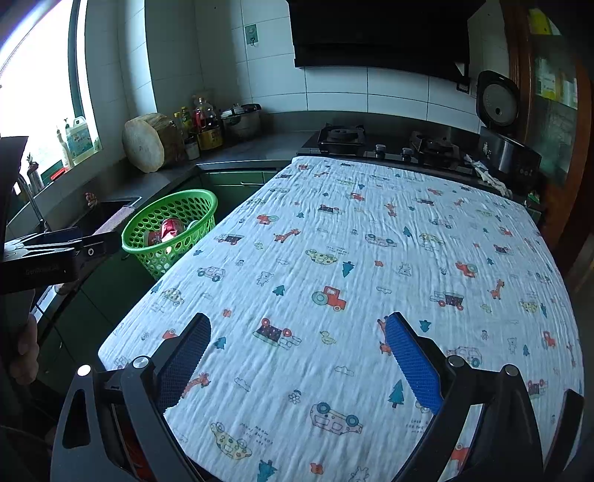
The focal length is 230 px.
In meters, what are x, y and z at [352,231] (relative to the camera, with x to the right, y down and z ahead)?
(0.100, -0.037, 0.399)

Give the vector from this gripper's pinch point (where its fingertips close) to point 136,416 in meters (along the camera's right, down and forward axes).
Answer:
(-0.048, 0.012, -0.088)

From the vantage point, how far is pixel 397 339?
99 millimetres

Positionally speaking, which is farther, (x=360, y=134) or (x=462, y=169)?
(x=360, y=134)

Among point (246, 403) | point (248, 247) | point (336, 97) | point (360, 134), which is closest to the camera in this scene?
point (246, 403)

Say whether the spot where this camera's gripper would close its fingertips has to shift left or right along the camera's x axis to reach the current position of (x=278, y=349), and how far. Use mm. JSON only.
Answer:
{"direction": "left", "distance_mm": 22}

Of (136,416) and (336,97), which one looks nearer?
(136,416)

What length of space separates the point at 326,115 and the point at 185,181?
31.50 inches

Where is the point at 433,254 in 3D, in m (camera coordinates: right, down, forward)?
(0.231, 0.003, 0.336)

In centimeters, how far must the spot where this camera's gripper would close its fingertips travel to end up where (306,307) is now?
16.4

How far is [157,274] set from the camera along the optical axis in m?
0.47

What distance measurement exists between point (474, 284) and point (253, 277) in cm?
35.0

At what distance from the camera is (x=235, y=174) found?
34.39 inches

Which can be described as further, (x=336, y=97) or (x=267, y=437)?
(x=336, y=97)

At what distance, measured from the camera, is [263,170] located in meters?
0.84

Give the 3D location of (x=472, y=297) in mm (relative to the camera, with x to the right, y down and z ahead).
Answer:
(261, 68, 261)

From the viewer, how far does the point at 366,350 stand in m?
0.23

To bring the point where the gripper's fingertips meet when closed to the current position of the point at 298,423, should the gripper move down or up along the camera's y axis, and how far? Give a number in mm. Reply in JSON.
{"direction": "down", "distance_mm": 132}

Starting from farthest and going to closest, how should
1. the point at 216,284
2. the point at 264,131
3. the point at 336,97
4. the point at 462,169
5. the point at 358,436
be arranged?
the point at 264,131 → the point at 336,97 → the point at 462,169 → the point at 216,284 → the point at 358,436

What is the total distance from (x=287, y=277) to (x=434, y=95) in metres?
1.22

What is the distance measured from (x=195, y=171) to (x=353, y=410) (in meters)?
1.00

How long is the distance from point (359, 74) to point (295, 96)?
0.37 metres

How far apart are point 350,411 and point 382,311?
133 mm

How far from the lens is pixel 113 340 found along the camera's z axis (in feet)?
0.82

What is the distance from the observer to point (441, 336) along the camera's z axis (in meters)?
0.23

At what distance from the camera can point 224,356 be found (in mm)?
241

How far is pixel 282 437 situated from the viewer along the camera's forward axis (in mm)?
168
